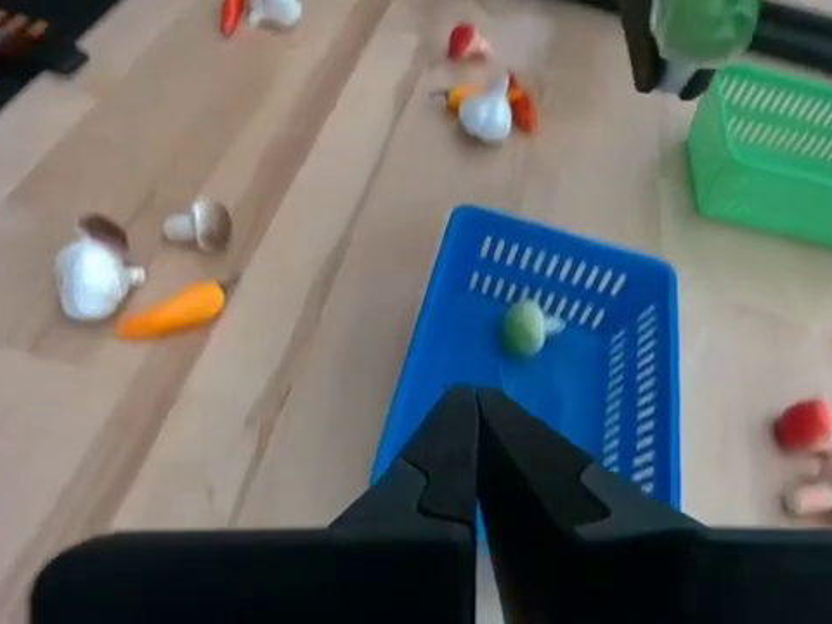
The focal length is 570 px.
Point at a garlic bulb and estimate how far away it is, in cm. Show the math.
Position in the image: (482, 111)
Opposite edges: (464, 131), (508, 106)
Apparent size = √((508 − 464)² + (131 − 106)²) = 51 px
True size ≈ 3.3 cm
Distance from the camera = focal length × true size / apparent size = 570 × 3.3 / 51 = 36.9 cm
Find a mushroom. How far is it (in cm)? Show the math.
Position in the image: (198, 226)
Opposite edges: (175, 215), (230, 232)
Apparent size = √((230 − 175)² + (232 − 215)²) = 58 px
True size ≈ 3.0 cm
Distance from the camera = focal length × true size / apparent size = 570 × 3.0 / 58 = 29.5 cm
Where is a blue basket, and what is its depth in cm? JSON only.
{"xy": [595, 383], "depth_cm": 29.4}
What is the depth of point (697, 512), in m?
0.269
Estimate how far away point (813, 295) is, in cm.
35.9
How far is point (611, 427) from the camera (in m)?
0.269
